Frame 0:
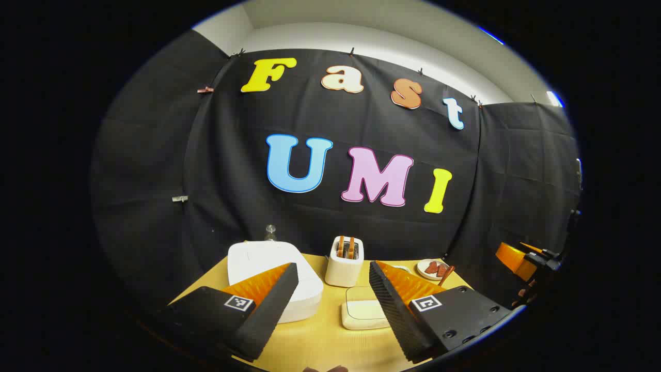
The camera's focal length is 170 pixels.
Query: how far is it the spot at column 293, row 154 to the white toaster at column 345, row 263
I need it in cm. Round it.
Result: 59
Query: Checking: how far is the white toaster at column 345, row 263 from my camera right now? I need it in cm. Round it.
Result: 51
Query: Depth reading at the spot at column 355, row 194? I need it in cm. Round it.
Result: 80
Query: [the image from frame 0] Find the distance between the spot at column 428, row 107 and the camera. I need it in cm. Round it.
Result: 72
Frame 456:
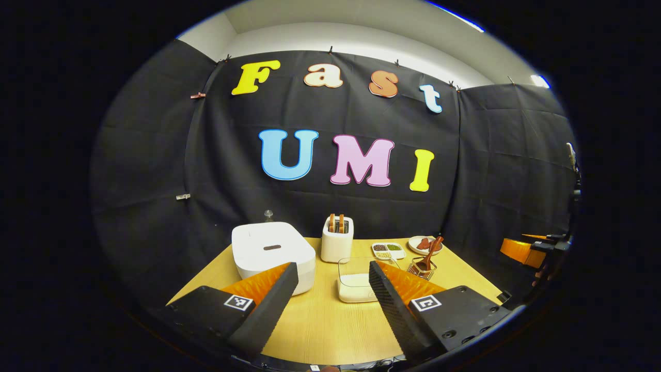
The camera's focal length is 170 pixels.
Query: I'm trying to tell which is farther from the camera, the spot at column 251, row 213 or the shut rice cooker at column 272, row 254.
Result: spot at column 251, row 213
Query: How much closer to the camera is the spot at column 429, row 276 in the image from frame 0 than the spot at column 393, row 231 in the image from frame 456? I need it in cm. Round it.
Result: 33
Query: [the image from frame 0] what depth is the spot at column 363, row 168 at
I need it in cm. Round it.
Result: 78
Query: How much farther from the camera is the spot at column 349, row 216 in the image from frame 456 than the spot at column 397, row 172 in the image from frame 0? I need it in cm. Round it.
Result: 13
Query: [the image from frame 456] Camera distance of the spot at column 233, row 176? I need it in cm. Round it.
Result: 80
